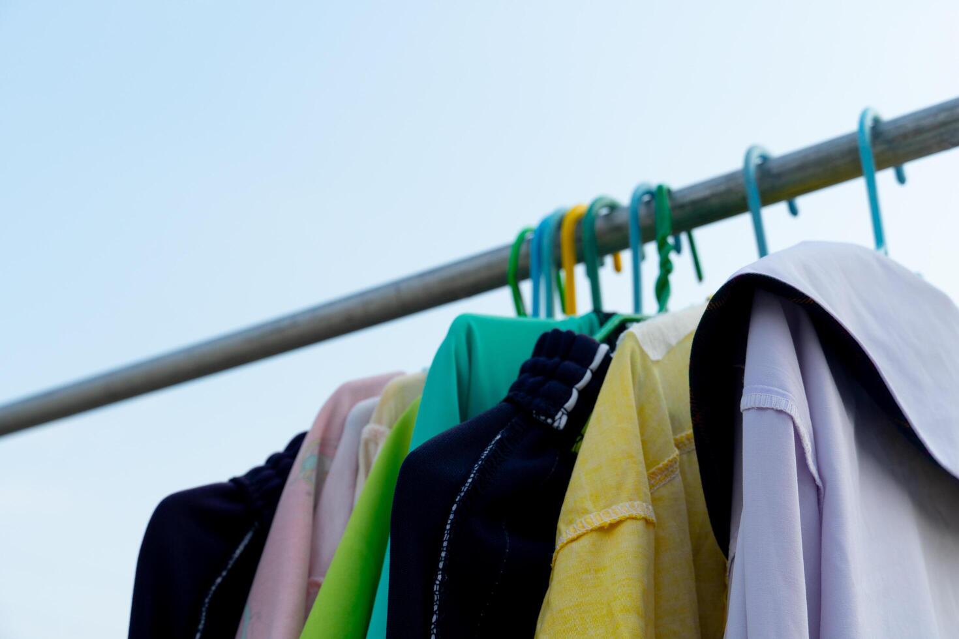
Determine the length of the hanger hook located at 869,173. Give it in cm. 10.0 cm.
